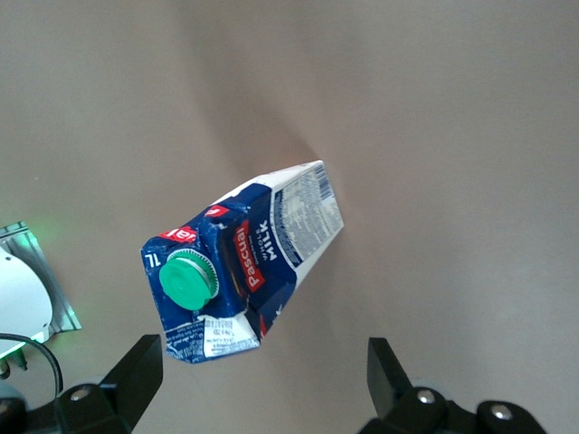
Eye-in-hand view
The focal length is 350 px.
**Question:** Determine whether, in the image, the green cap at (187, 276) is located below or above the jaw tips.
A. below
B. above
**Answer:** B.

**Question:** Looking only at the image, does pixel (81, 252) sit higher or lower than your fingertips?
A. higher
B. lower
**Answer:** A.

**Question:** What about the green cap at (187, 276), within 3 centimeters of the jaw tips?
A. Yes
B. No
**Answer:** B.

